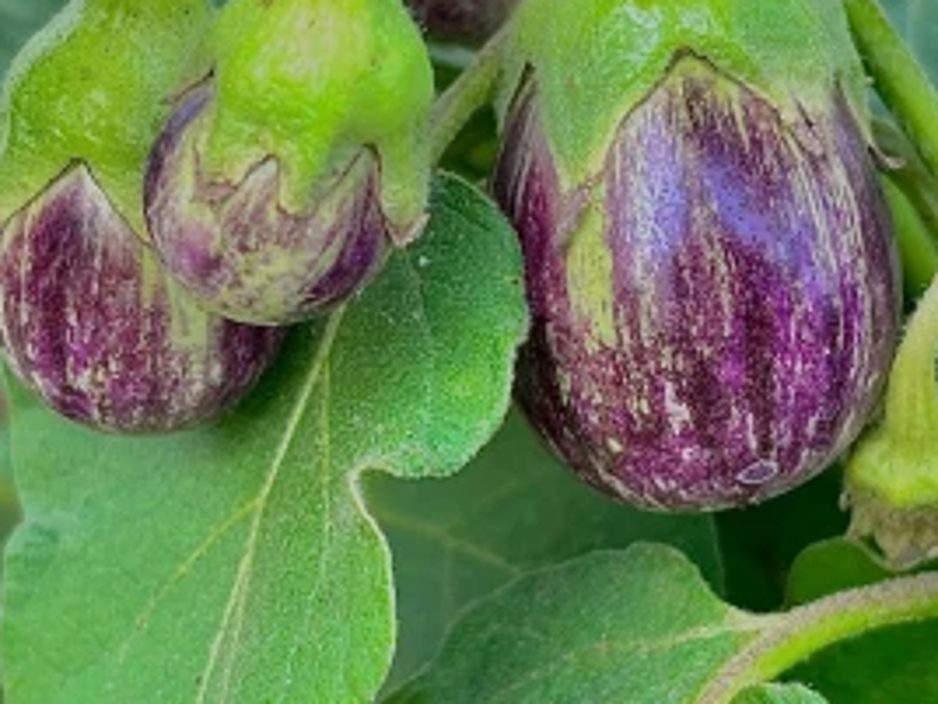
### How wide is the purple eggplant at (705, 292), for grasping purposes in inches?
2.1

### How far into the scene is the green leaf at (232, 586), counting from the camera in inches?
19.5

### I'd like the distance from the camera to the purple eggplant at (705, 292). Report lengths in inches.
18.1

